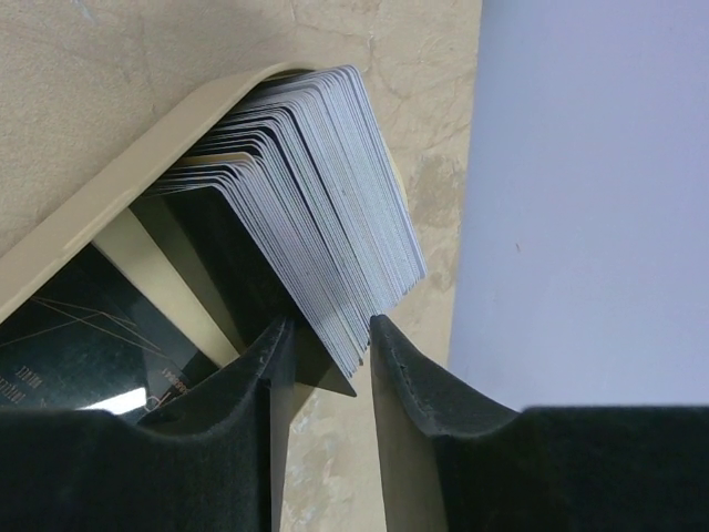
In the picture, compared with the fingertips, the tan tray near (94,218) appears higher.
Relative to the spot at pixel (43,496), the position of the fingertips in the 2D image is higher.
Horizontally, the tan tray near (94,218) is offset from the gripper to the left.
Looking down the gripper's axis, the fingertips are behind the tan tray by 0.9 cm.
